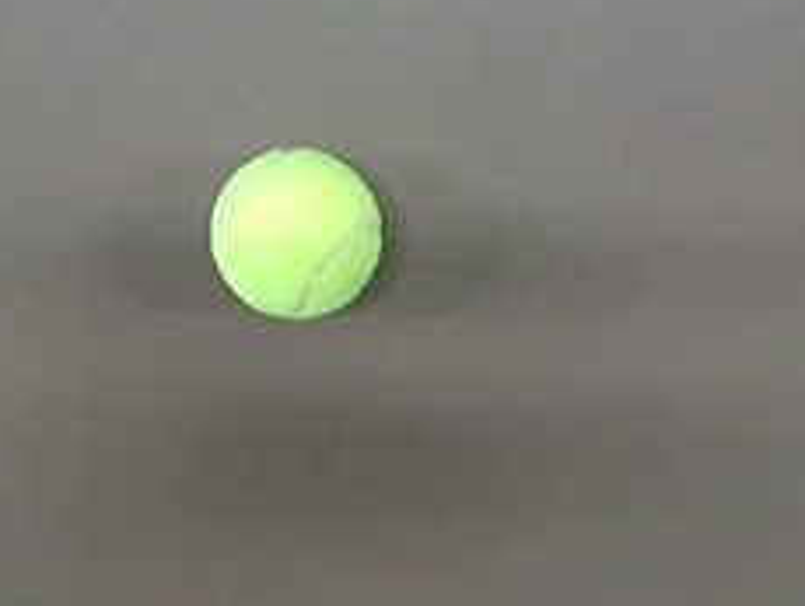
- Would the tennis ball at (x=295, y=243) make it through a 3.6 centimetres-wide passage? Yes or no?
- No
- What's the camera depth reading for the tennis ball at (x=295, y=243)? Reply in plain English.
- Around 50.9 centimetres.
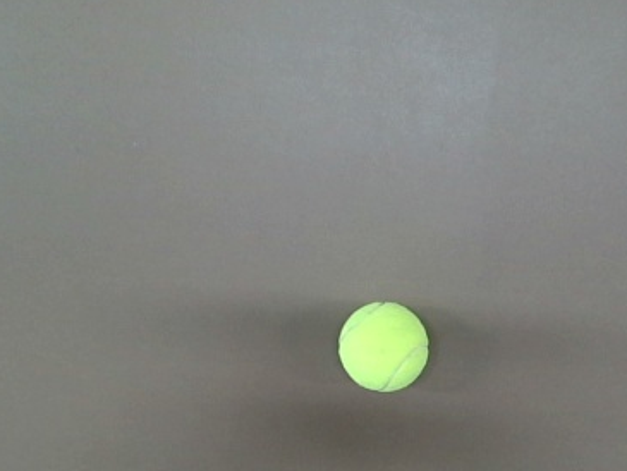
- What's the camera depth reading for the tennis ball at (x=385, y=339)? Reply in plain English.
- Around 47.2 centimetres.
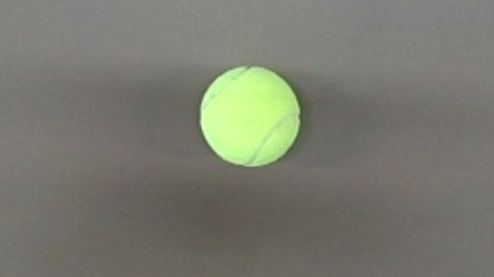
- What's the camera depth reading for the tennis ball at (x=248, y=109)? Reply in plain English.
- Around 47.8 centimetres.
